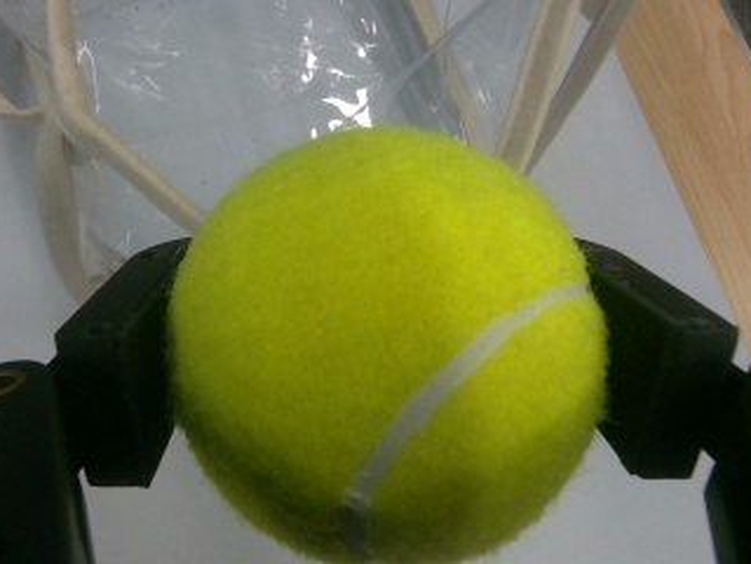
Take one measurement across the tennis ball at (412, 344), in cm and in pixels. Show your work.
Physical size ~ 6.5 cm
Endpoints: (174, 344), (604, 344)
Size in the image = 604 - 174 = 430 px
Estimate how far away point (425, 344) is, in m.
0.064
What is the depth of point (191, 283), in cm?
8.0
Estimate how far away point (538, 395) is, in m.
0.067
